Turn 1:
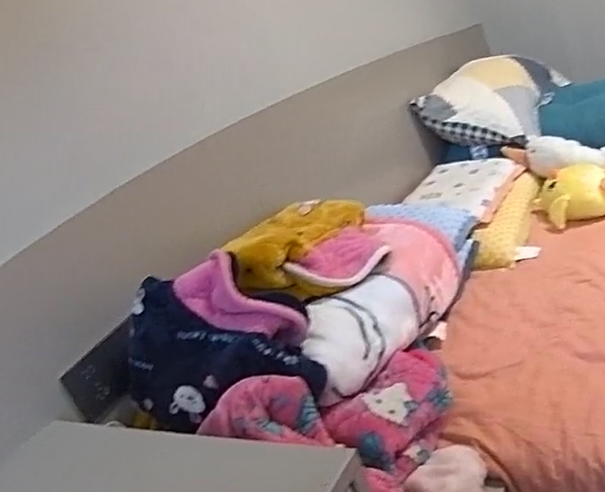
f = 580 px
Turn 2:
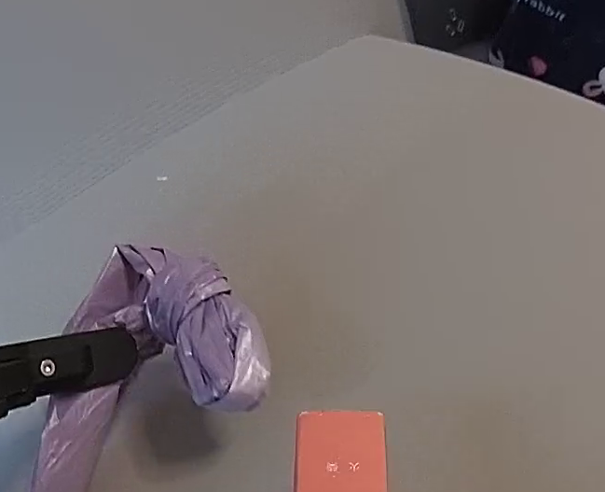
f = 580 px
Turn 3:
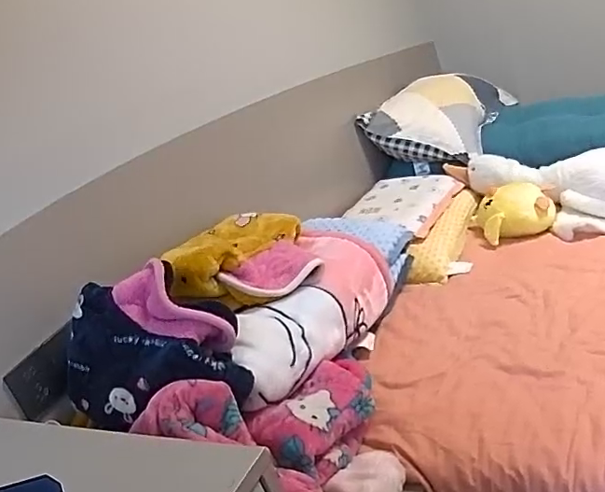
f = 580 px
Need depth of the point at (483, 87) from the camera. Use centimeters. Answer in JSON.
{"estimate_cm": 203}
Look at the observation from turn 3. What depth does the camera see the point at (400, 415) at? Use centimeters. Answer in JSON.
{"estimate_cm": 88}
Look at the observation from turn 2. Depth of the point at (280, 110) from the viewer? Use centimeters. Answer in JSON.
{"estimate_cm": 40}
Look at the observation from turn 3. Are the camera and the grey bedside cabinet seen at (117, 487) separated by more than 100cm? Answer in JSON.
{"estimate": false}
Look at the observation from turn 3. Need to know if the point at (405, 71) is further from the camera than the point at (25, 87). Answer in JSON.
{"estimate": true}
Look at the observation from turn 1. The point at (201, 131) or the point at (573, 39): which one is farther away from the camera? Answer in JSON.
{"estimate": "point at (573, 39)"}
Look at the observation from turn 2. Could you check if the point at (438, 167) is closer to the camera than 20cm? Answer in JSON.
{"estimate": false}
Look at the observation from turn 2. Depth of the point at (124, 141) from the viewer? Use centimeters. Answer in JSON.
{"estimate_cm": 42}
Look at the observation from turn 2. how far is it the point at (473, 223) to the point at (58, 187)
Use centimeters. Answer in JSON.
{"estimate_cm": 30}
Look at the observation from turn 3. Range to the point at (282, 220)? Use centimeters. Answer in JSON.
{"estimate_cm": 110}
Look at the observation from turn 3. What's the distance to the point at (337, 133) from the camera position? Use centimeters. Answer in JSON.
{"estimate_cm": 174}
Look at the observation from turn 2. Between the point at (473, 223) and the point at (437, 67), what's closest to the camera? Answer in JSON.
{"estimate": "point at (473, 223)"}
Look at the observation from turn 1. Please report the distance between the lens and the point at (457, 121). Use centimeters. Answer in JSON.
{"estimate_cm": 174}
